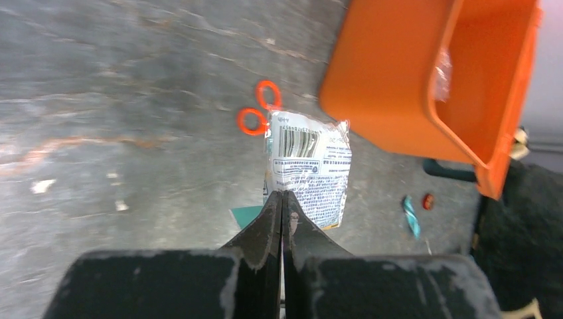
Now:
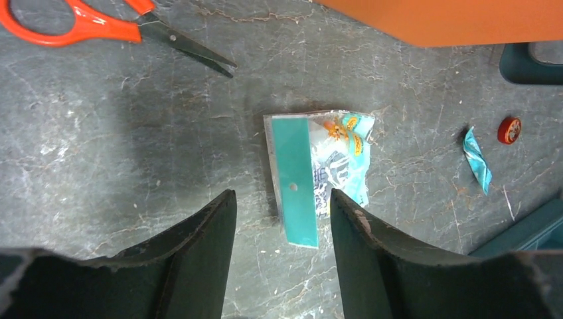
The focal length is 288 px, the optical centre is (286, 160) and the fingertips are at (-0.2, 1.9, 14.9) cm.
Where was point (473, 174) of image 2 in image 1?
[409, 226]
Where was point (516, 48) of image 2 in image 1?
[429, 157]
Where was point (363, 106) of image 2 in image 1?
[357, 177]
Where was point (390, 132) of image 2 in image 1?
[369, 193]
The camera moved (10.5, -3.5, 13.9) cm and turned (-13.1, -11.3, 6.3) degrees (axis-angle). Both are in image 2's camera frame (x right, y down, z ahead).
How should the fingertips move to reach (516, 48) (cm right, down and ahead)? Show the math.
Same point in image 1: (429, 157)
Lens distortion: small, but the shift is too small to rely on once the turn is undone
Estimated depth ≈ 22.0 cm
Right of the camera ≈ 17.8 cm
Down from the camera ≈ -8.7 cm
Offset = (right, down, depth) - fingertips = (17.8, -8.7, 22.0) - (-0.2, 1.9, 14.9) = (18.0, -10.6, 7.1) cm
If I closed now, would that point be between the fingertips? no
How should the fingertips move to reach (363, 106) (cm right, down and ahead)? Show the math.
Same point in image 1: (357, 177)
Lens distortion: small
Corrected for the turn = (357, 177) rotated by (13.1, 11.3, -6.3) degrees = (421, 97)
Shift in x = 421 - 363 = 58 px
Pixels from centre = 421 - 286 = 135 px
Depth = (focal length × move right - pixels from centre × move ahead) / shift = (288 × 10.5 - 135 × 13.9) / 58 = (3024 - 1876.5) / 58 = 1147.5 / 58 = 19.8 cm
Right of the camera = (x - centre x) × depth / focal length = (363 - 286) × 19.8 / 288 = 5.3 cm
Down from the camera = (y - centre y) × depth / focal length = (106 - 160) × 19.8 / 288 = -3.7 cm
Offset = (right, down, depth) - fingertips = (5.3, -3.7, 19.8) - (-0.2, 1.9, 14.9) = (5.5, -5.6, 4.9) cm
If I closed now, would that point be between the fingertips? no
